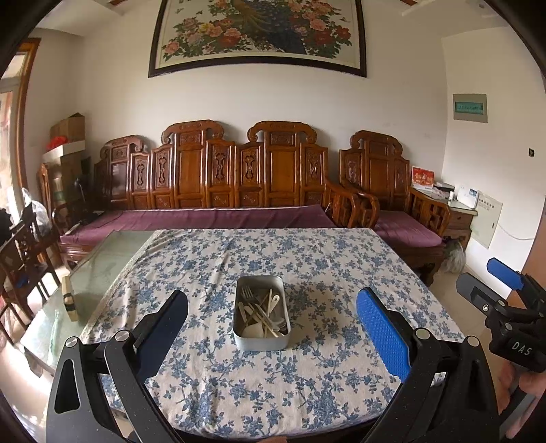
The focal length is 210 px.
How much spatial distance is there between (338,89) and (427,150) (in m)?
1.05

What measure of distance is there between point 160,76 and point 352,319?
2.01 m

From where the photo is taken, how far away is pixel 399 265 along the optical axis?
2.288 feet

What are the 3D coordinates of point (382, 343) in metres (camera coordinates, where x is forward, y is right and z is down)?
(0.072, 0.047, 0.048)

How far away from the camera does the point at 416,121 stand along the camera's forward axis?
4.613 feet

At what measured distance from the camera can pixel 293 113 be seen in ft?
4.65

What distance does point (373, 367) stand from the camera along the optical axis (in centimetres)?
34.6

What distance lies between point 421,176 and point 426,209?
0.42 m

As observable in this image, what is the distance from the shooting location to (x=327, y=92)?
4.393ft

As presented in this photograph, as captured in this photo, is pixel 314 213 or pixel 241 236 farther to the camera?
pixel 314 213

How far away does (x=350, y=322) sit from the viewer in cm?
47.3

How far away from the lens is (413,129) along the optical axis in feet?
4.72

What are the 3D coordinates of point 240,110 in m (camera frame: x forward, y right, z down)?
(1.386, -0.245, -0.923)

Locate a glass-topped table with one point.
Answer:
[102,258]

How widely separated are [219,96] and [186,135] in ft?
1.31

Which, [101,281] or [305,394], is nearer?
[305,394]

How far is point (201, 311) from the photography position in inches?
19.59
